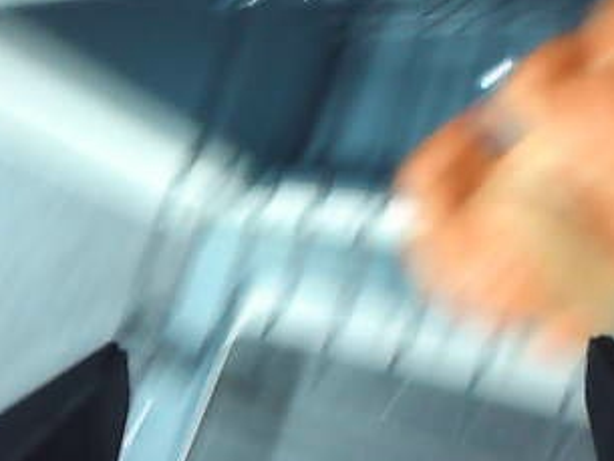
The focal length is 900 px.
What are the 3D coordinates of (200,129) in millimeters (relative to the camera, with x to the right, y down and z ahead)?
(-38, -36, 321)

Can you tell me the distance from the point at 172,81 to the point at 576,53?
17.9 centimetres

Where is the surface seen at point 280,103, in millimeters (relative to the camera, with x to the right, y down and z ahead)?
(-10, -49, 346)

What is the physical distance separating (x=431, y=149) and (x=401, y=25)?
162 mm

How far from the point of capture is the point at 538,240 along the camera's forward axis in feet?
0.55

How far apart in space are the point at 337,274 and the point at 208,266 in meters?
0.07

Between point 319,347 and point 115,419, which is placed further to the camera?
point 319,347

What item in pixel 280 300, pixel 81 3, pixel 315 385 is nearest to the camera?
pixel 81 3

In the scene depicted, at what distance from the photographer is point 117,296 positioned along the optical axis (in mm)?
437

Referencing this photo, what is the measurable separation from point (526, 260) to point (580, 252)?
1.0 centimetres

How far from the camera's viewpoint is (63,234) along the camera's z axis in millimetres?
487

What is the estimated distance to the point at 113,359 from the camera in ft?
0.39

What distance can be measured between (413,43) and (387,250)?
82 mm

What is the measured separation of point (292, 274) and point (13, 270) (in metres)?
0.21

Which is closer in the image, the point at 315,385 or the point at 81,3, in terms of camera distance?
the point at 81,3

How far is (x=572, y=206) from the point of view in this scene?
16.2 centimetres

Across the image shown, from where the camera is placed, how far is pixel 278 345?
14.06 inches

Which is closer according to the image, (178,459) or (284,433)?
(284,433)

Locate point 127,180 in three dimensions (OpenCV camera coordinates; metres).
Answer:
(-0.062, -0.018, 0.317)

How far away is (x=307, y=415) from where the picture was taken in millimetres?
336

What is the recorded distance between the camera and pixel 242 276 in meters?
0.38

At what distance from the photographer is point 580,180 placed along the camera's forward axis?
0.525ft

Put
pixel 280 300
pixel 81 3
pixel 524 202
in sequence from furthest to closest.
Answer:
pixel 280 300, pixel 81 3, pixel 524 202
